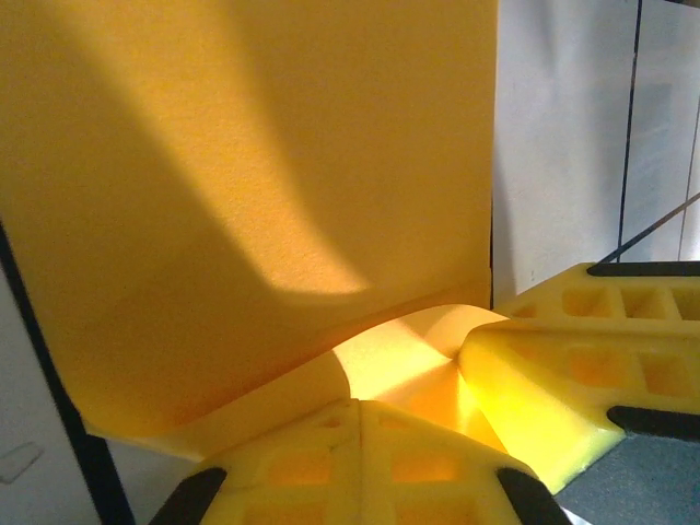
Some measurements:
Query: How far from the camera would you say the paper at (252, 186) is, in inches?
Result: Roughly 2.7 inches.
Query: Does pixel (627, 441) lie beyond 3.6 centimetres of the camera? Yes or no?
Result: Yes.
